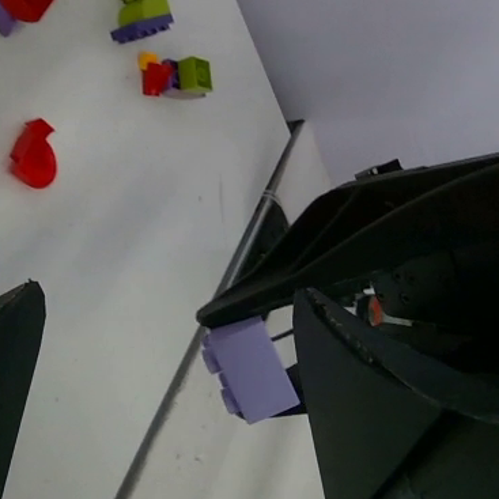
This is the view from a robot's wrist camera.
Query: If columns are counted from the image's right edge, is the small purple lego at pixel (132, 31)'s column number minus the small purple plastic brick at pixel (257, 388)'s negative or positive?
[A] positive
[B] negative
Result: A
Query: A person faces the camera. To push the small purple lego at pixel (132, 31) toward the small purple plastic brick at pixel (257, 388), which way should they slide it, their right or left?
[A] left
[B] right
Result: A
Query: Which would a lidar pulse from the camera bounce back from later: the small purple lego at pixel (132, 31) or the small purple plastic brick at pixel (257, 388)?
[A] the small purple lego
[B] the small purple plastic brick
Result: A
